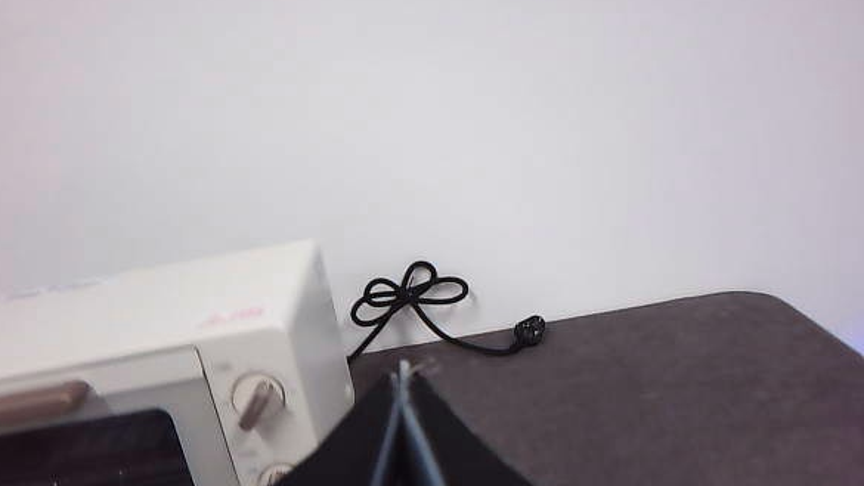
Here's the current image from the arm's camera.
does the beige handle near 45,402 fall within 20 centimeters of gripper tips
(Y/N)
N
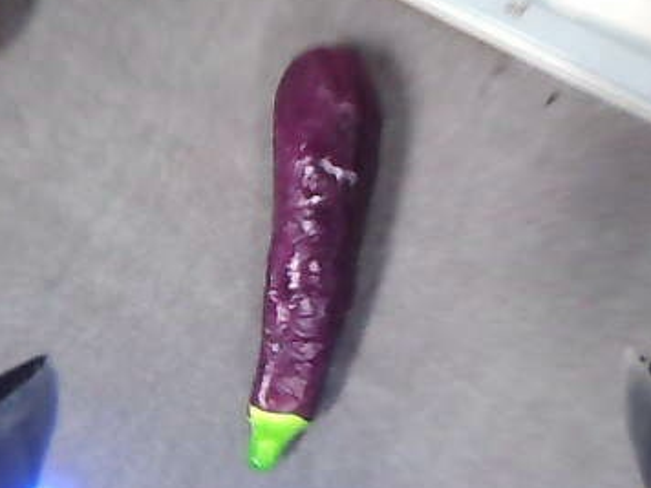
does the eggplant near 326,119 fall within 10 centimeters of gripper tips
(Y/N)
N
